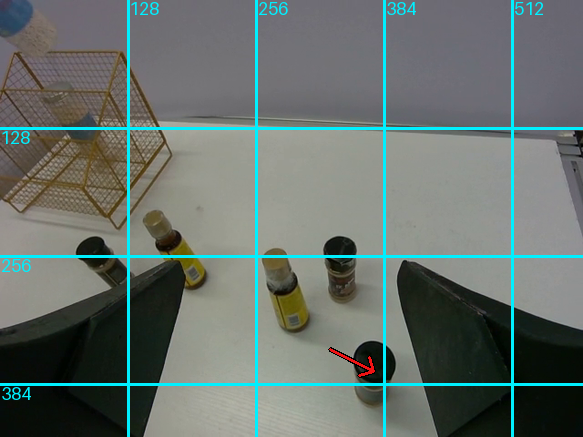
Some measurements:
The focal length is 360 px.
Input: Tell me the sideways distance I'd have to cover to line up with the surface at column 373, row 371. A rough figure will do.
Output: 8 cm right, roughly.
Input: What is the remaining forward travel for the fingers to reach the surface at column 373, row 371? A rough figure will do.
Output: 3 cm.
